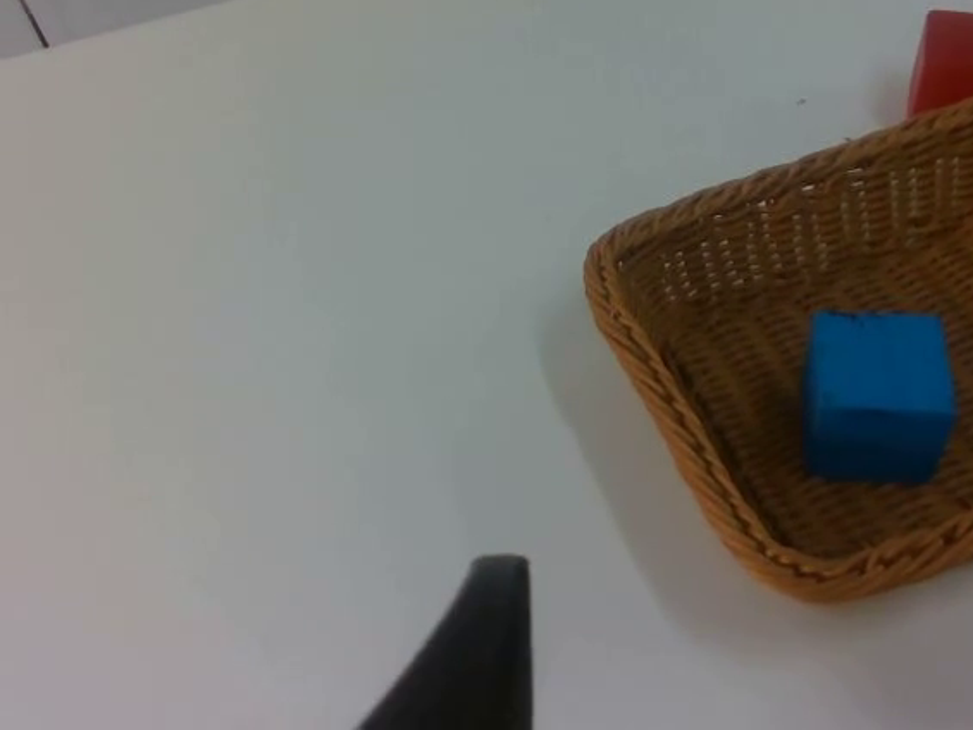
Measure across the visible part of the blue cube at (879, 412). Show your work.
Physical span ≈ 7.0 cm
Endpoints: (877, 482), (882, 311)
Span in pixels = √((882 − 877)² + (482 − 311)²) = 171 px
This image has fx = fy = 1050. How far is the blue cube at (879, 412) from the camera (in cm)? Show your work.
Distance from the camera = focal length × physical span / span in pixels = 1050 × 7.0 / 171 = 43.0 cm
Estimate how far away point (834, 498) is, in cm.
43.4
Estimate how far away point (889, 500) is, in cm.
43.3
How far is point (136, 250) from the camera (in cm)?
57.0
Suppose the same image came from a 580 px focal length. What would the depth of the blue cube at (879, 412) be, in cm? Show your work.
Distance from the camera = focal length × physical span / span in pixels = 580 × 7.0 / 171 = 23.7 cm
